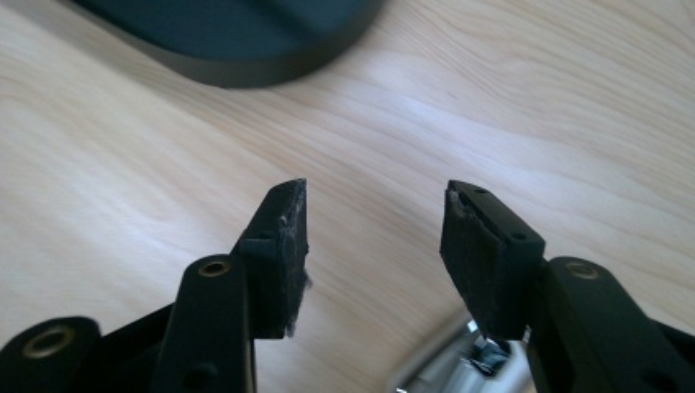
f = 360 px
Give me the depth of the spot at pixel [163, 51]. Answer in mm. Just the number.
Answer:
147
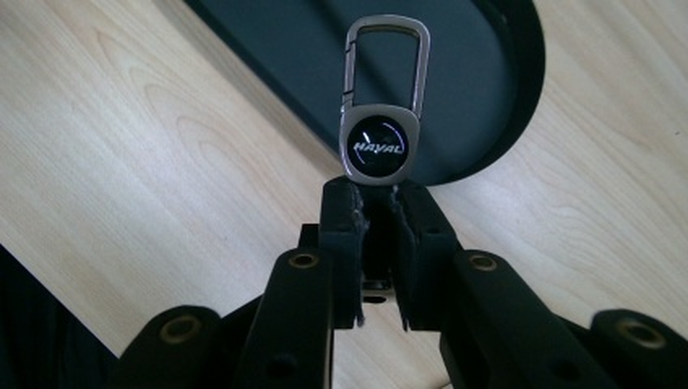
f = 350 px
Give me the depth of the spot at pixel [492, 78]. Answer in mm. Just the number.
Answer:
239
